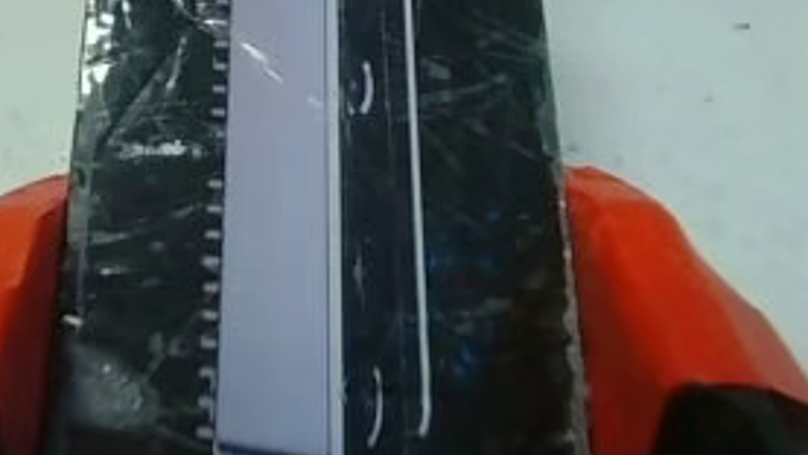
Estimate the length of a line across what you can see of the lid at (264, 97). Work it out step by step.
Actual size ≈ 6.2 cm
Endpoints: (80, 97), (549, 97)
Size in pixels = 549 − 80 = 469 px
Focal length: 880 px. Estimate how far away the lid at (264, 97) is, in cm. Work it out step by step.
Depth = focal length × actual size ÷ size in pixels = 880 × 6.2 ÷ 469 = 11.6 cm
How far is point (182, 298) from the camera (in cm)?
10.4
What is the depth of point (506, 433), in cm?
10.0
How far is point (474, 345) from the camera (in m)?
0.104
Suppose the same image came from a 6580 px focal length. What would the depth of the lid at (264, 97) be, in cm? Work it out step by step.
Depth = focal length × actual size ÷ size in pixels = 6580 × 6.2 ÷ 469 = 87.0 cm
